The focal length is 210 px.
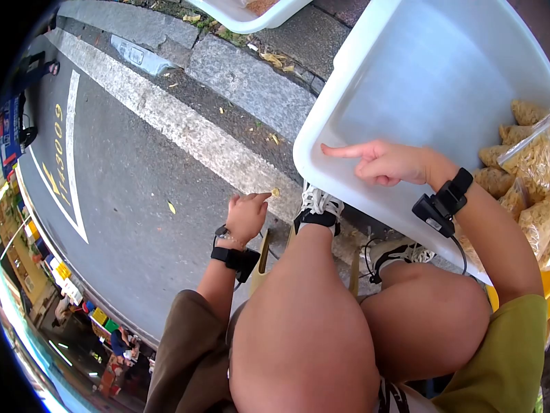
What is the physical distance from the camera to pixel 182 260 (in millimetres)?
1085

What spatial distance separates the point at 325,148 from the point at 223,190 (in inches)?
20.62

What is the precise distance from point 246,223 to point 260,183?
0.305 metres

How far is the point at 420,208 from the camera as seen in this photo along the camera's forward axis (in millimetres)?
236

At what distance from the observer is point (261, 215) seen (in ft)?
1.416

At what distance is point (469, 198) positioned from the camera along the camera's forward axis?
0.162m

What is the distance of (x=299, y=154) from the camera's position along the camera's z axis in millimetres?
251

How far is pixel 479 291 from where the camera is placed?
13.1cm

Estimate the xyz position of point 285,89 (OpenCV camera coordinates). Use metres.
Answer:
(0.014, -0.228, 0.365)

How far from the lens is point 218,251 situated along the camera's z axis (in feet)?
1.199

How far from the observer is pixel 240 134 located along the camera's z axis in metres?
0.610

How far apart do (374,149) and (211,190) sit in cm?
62.6

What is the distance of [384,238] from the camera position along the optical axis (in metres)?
0.678

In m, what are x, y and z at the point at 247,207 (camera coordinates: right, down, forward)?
(-0.056, 0.002, 0.425)

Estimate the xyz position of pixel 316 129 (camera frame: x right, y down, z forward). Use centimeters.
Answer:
(4.6, -8.9, 22.9)
